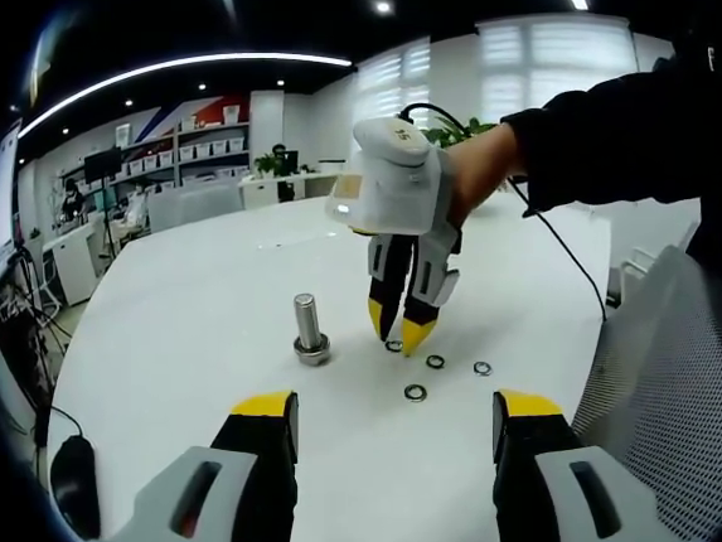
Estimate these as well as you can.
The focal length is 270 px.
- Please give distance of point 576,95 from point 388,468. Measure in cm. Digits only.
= 35.9
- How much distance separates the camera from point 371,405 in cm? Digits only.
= 19.8
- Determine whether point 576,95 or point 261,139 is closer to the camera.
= point 576,95
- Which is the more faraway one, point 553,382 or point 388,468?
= point 553,382
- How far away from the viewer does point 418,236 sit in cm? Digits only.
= 20.2
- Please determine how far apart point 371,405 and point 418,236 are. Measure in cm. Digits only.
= 14.1
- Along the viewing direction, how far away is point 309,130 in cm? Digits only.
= 580.1
